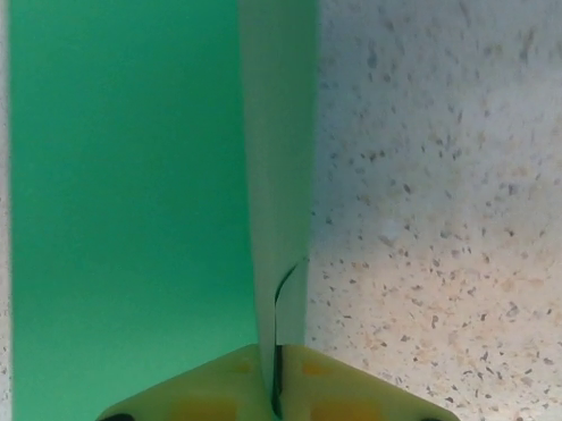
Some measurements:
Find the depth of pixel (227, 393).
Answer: 0.071 m or so.
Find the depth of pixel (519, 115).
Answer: 0.157 m or so.
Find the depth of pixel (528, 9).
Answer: 0.156 m or so.
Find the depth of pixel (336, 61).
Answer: 0.188 m or so.
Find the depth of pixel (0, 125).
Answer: 0.297 m or so.
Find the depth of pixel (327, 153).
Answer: 0.190 m or so.
